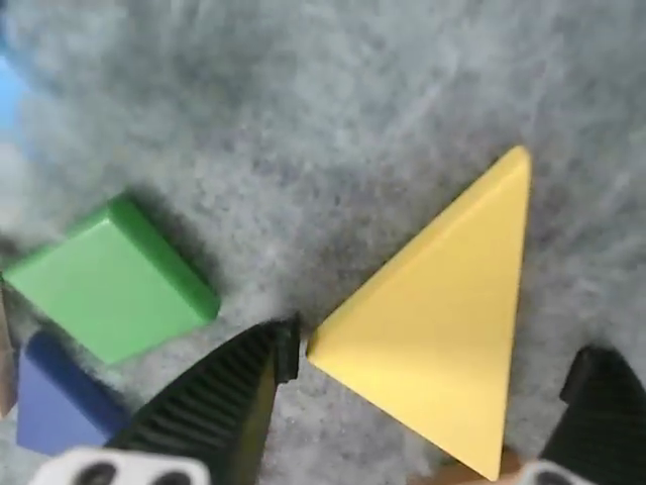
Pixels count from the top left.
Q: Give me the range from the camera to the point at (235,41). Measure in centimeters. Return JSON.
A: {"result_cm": 8.3}
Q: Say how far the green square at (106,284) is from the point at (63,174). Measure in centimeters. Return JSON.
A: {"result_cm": 2.7}
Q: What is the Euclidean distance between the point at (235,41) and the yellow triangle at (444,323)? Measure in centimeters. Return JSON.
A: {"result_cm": 7.6}
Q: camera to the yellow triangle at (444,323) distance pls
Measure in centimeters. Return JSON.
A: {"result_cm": 10.9}
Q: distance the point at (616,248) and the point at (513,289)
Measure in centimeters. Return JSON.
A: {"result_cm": 2.3}
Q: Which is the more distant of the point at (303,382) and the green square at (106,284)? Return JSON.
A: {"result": "point at (303,382)"}
